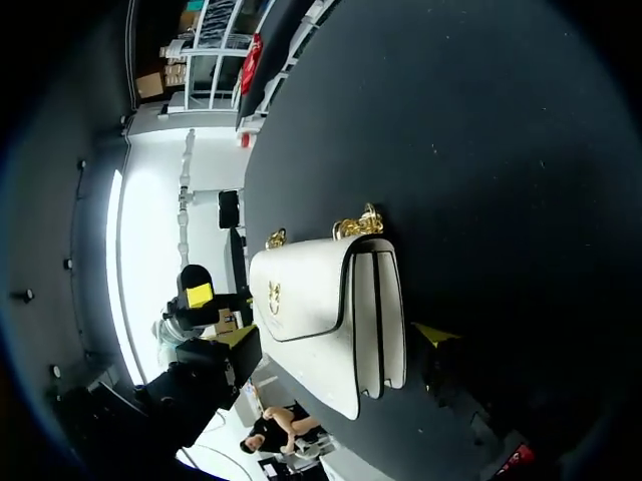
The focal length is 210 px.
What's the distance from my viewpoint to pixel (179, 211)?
approximately 1712 millimetres
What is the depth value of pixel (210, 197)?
approximately 1874 millimetres
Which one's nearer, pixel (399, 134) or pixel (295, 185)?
pixel (399, 134)
